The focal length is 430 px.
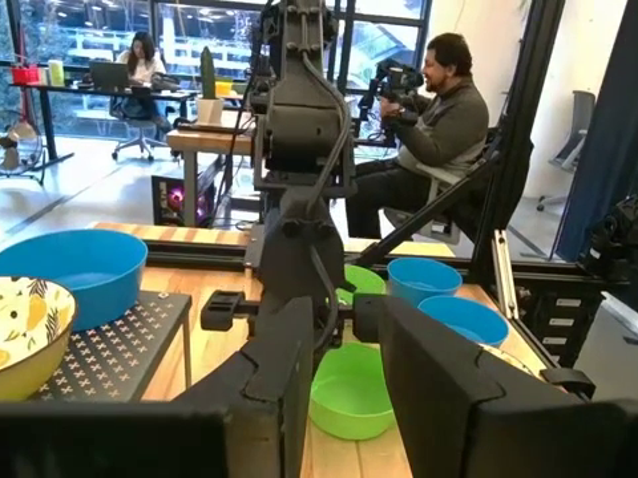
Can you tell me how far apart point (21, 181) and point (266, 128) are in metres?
4.140

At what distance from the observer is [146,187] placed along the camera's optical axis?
3.744 m

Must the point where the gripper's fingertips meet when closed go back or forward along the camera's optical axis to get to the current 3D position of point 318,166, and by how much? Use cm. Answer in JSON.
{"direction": "forward", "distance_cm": 25.5}

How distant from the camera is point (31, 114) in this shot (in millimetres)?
3830

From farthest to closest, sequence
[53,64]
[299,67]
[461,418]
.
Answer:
1. [53,64]
2. [299,67]
3. [461,418]

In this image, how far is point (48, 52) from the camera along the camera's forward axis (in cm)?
382.7

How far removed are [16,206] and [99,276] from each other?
3385 mm

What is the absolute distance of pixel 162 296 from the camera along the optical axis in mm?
401

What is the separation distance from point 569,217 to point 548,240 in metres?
0.491

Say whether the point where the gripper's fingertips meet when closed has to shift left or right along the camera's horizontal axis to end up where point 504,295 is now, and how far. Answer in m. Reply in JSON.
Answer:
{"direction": "right", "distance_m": 0.298}

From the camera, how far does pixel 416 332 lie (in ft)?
0.276

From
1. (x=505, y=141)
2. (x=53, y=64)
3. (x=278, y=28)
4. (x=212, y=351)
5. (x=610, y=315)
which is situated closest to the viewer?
(x=278, y=28)

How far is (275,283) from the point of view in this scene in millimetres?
322

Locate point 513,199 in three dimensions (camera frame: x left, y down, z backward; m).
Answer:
(-0.330, -0.066, -0.735)

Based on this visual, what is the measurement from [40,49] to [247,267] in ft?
14.013

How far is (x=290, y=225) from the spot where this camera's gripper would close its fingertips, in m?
0.203

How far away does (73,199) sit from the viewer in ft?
10.997

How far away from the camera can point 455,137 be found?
1879 mm

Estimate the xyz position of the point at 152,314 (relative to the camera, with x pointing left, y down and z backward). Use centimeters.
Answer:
(14.6, 6.6, -37.2)

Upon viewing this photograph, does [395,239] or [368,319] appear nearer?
[368,319]

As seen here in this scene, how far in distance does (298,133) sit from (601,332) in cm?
248.4

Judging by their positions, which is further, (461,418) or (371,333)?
(371,333)

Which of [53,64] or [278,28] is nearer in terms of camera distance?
[278,28]

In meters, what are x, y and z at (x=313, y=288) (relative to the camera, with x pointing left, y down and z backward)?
(0.005, 0.037, -0.321)

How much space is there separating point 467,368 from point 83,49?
4678mm

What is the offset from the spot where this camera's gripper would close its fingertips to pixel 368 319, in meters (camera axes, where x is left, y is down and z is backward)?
(-0.039, 0.056, -0.299)

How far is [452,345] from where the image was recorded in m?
0.078
